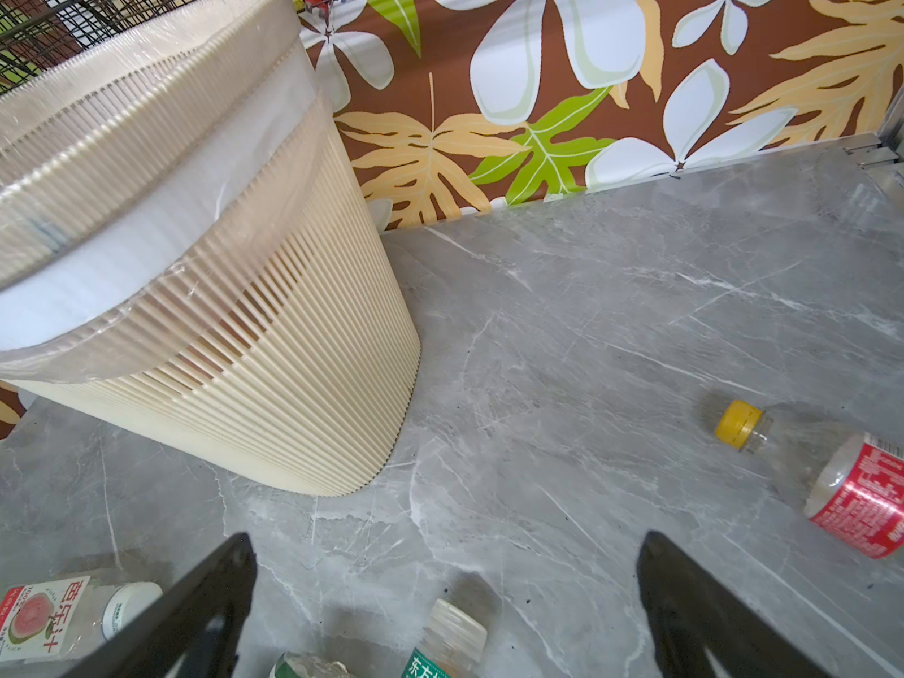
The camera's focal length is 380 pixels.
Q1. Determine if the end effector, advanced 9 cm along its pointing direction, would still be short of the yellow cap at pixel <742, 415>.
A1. Yes.

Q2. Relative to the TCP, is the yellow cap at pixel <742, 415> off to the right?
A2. Yes.

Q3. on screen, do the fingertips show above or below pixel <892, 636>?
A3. Above.

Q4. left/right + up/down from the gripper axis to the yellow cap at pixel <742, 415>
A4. Right 20.5 cm / down 7.3 cm.

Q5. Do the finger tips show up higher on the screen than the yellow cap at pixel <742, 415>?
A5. No.

